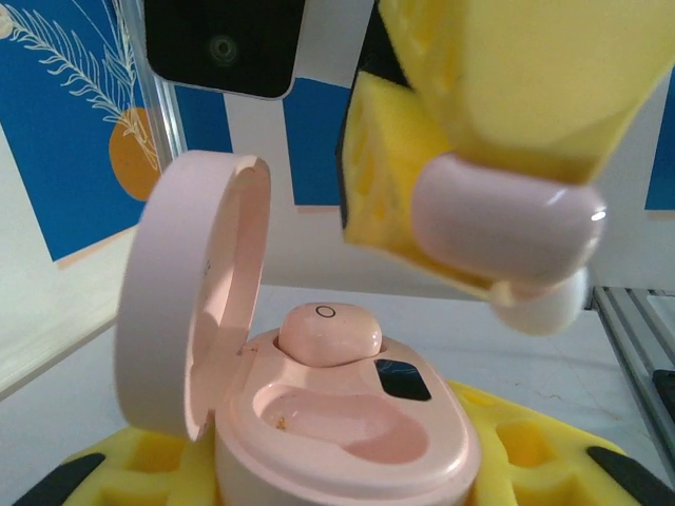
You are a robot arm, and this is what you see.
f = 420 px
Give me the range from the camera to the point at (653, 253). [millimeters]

597

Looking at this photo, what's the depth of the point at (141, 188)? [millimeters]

735

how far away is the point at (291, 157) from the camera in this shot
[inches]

28.5

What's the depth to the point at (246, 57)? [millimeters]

115

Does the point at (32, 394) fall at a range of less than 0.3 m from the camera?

No

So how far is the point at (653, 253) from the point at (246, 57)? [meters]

0.686

